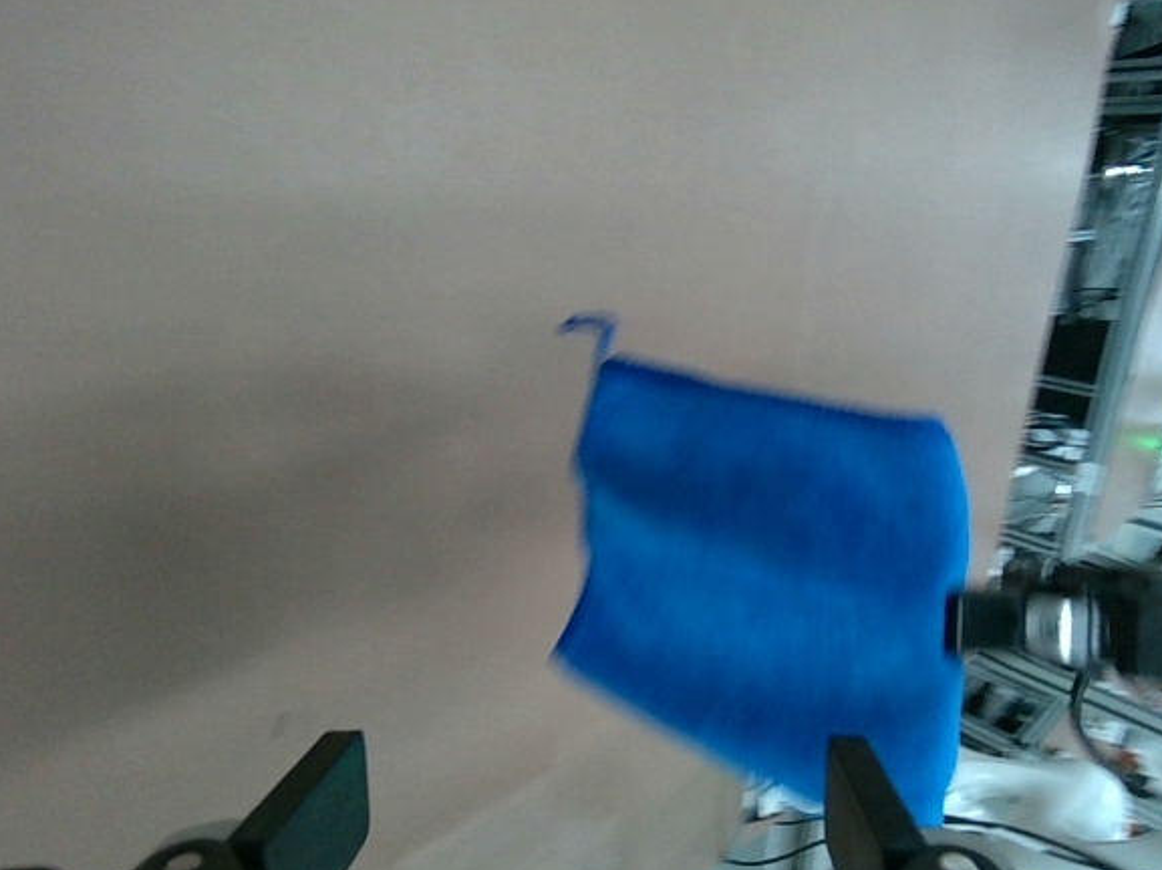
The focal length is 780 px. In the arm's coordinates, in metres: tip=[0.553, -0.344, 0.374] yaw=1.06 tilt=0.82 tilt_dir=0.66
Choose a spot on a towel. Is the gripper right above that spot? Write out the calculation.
Towel: at (780, 538)
Spot straight below the gripper: (129, 427)
Gap right in the image ≈ 0.144 m
Gap up in the image ≈ -0.012 m
Image right, in the arm's axes = (cos(yaw), sin(yaw)) = (cos(1.06), sin(1.06)) = (0.489, 0.872)
Image up, in the arm's axes = (-sin(yaw), cos(yaw)) = (-0.872, 0.489)
Move = gap right × image right + gap up × image up = 0.144 × (0.489, 0.872) + (-0.012) × (-0.872, 0.489) = (0.081, 0.120) m
Target = tip + move = (0.553, -0.344) + (0.081, 0.120) = (0.634, -0.224) m
Length of the move = √(0.081² + 0.120²) = 0.145 m
Lined up (within 0.02 m)? 0.145 ≥ 0.02, so no
